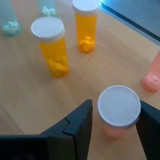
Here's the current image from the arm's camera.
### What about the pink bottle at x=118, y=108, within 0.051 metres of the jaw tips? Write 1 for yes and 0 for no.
1

